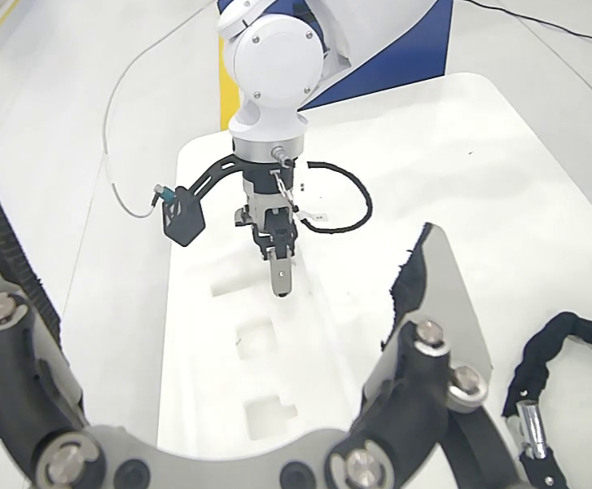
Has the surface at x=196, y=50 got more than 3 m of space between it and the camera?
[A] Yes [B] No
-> [B]
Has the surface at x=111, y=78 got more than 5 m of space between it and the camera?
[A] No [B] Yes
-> [A]
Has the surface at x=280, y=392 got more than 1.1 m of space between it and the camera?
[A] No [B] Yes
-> [A]
